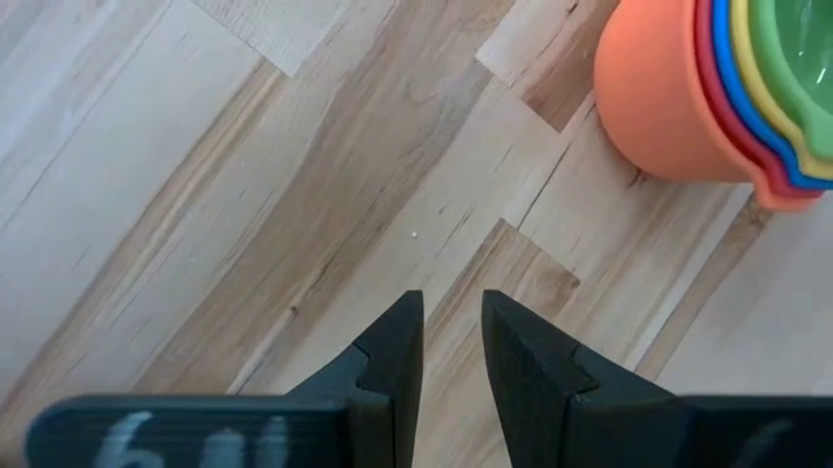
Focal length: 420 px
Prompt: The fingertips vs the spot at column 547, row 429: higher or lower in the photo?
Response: higher

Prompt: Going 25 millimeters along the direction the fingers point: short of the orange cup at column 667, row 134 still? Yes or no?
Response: yes

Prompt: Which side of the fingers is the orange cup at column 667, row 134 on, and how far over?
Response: right by 6.7 centimeters

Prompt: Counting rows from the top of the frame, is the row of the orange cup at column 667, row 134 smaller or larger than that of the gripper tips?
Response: smaller

